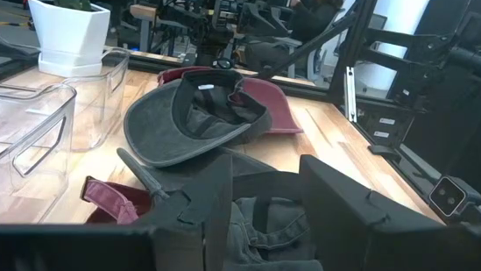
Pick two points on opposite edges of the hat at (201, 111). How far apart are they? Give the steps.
Physical size: about 20.9 cm
Edge pixels: (125, 135), (251, 97)
Size in pixels = sqrt((251 - 125)^2 + (135 - 97)^2) = 132 px
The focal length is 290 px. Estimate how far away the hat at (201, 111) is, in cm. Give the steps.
Distance = focal length * physical size / size in pixels = 290 * 20.9 / 132 = 45.9 cm
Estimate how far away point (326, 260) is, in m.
0.082
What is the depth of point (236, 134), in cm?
39.3
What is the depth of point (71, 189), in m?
0.318
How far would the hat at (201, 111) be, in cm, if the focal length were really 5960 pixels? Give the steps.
Distance = focal length * physical size / size in pixels = 5960 * 20.9 / 132 = 943.7 cm
